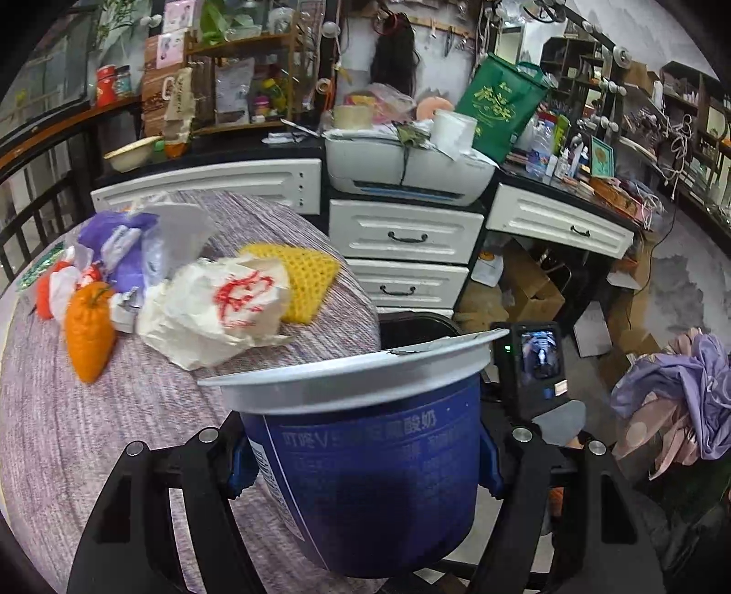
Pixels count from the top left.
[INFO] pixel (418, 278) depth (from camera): 85 centimeters
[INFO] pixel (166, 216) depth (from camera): 21 centimeters
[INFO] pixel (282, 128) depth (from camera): 67 centimeters
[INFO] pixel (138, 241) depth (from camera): 21 centimeters
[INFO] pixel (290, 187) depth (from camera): 63 centimeters
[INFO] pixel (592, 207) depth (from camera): 69 centimeters
